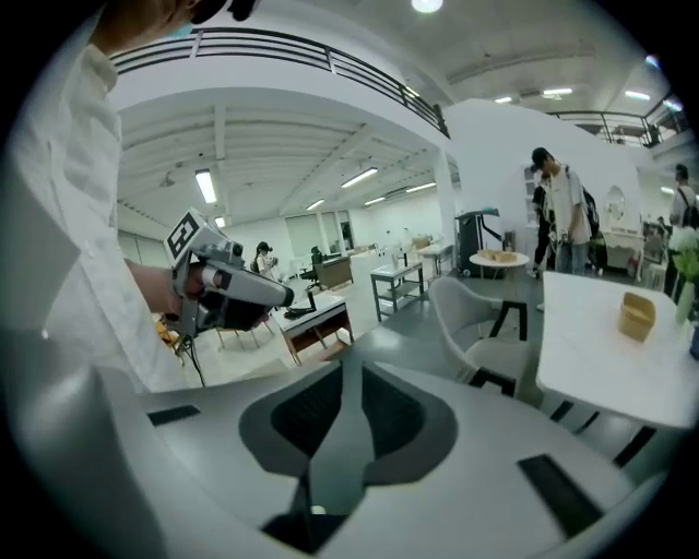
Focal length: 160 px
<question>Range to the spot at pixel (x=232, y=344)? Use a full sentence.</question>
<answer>From the lens, the spot at pixel (x=232, y=344) is about 8 ft away.</answer>
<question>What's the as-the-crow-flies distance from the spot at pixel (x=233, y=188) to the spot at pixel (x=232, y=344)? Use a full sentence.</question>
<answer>The straight-line distance between the spot at pixel (x=233, y=188) and the spot at pixel (x=232, y=344) is 10 ft.</answer>
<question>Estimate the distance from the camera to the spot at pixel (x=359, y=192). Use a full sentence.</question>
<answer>The spot at pixel (x=359, y=192) has a depth from the camera of 16 ft.</answer>
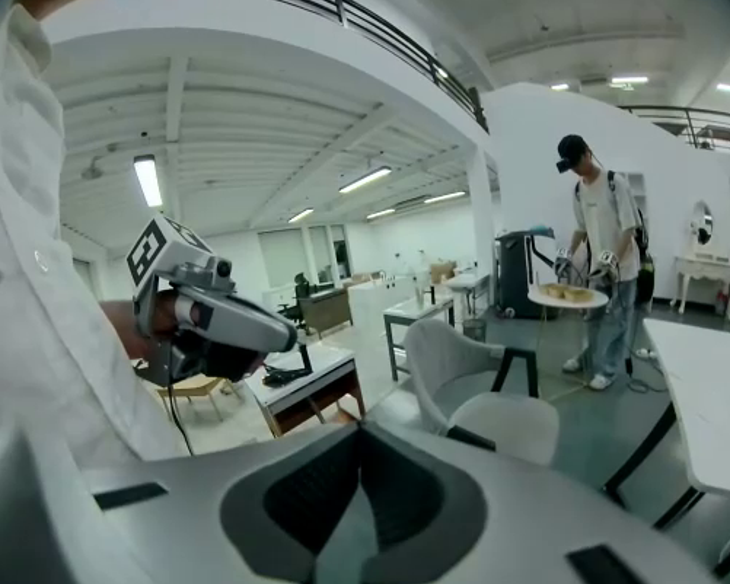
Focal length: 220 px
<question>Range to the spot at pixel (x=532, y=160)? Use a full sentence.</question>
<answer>From the lens, the spot at pixel (x=532, y=160) is about 9 ft away.</answer>
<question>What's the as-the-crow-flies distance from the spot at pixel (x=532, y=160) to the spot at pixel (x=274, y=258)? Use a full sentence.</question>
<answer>The straight-line distance between the spot at pixel (x=532, y=160) and the spot at pixel (x=274, y=258) is 18 ft.</answer>
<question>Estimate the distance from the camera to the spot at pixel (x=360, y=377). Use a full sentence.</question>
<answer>The spot at pixel (x=360, y=377) has a depth from the camera of 8 ft.</answer>
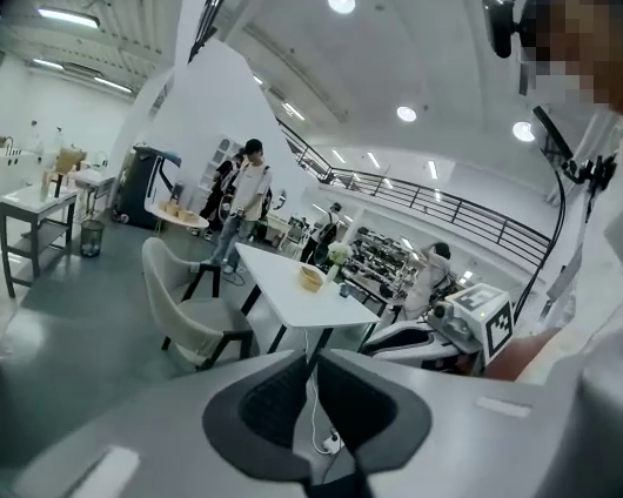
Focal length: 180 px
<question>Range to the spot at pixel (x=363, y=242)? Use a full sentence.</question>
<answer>From the lens, the spot at pixel (x=363, y=242) is about 18 ft away.</answer>
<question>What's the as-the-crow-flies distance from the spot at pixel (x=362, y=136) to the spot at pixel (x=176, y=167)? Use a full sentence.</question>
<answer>The straight-line distance between the spot at pixel (x=362, y=136) and the spot at pixel (x=176, y=167) is 20 ft.</answer>
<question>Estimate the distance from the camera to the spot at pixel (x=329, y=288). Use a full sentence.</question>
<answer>The spot at pixel (x=329, y=288) has a depth from the camera of 4 ft.</answer>
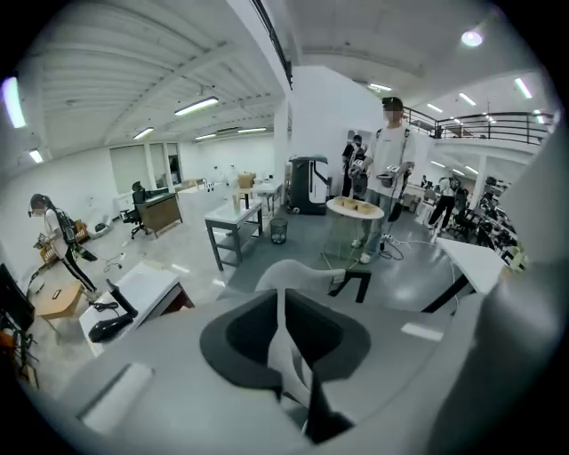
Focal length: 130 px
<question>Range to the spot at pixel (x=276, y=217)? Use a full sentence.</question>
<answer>From the lens, the spot at pixel (x=276, y=217) is about 8 ft away.</answer>
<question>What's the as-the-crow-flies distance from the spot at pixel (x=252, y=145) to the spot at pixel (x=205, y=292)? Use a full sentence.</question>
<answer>The straight-line distance between the spot at pixel (x=252, y=145) and the spot at pixel (x=205, y=292) is 16 ft.</answer>
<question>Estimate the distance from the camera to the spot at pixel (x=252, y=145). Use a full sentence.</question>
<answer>The spot at pixel (x=252, y=145) has a depth from the camera of 14 ft.</answer>
